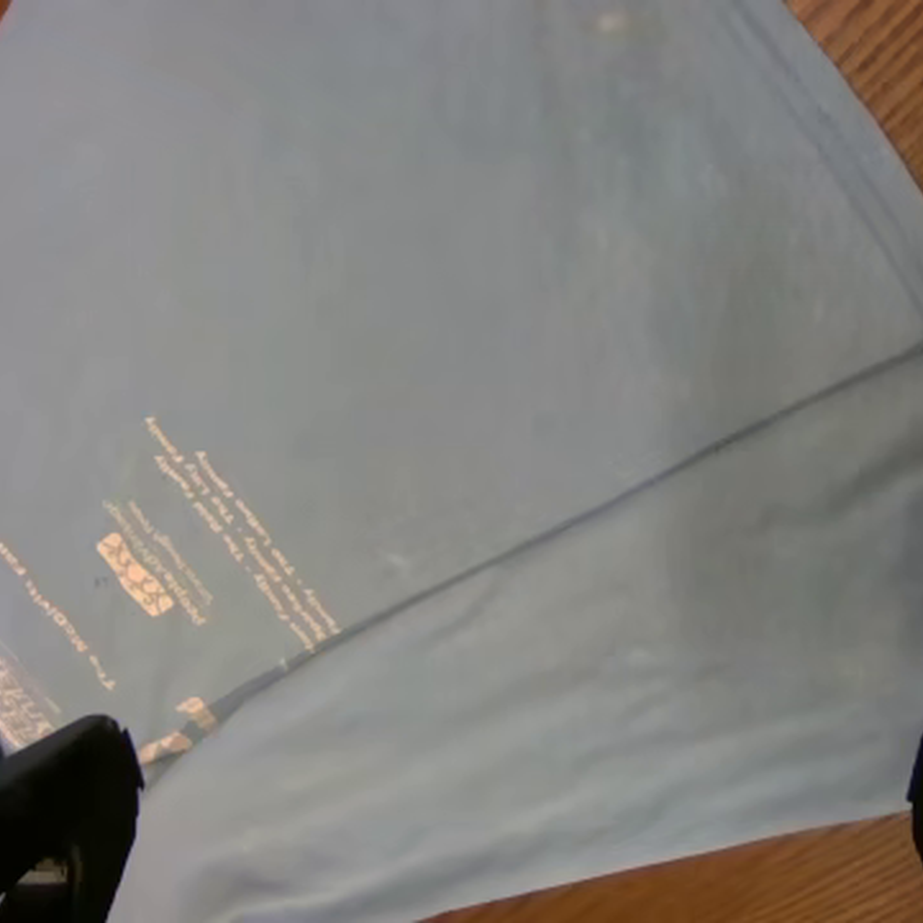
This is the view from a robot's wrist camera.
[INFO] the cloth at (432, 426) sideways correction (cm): 3.2 to the left
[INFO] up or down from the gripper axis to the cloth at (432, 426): down
